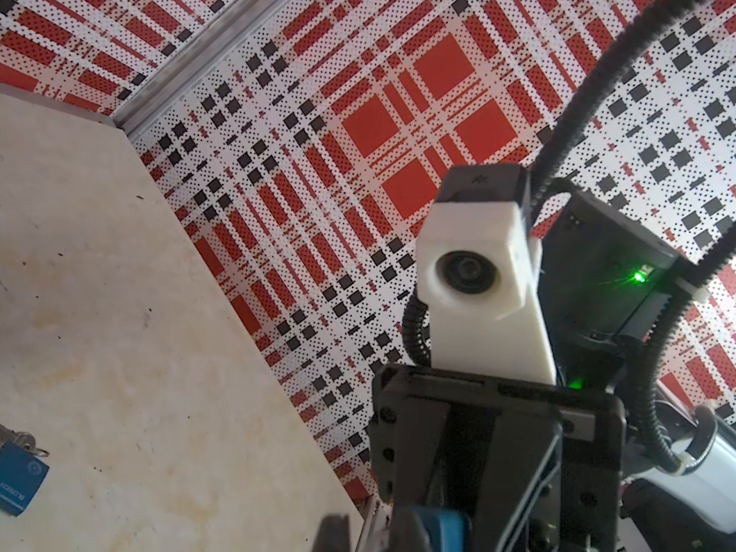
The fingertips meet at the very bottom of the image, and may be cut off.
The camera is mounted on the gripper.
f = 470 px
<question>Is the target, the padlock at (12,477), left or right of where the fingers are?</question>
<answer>Left.</answer>
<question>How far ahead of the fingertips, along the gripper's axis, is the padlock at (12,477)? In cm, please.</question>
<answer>17.2 centimetres.</answer>
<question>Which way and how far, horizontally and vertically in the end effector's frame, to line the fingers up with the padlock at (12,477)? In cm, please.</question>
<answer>24.2 centimetres left; 17.4 centimetres down.</answer>
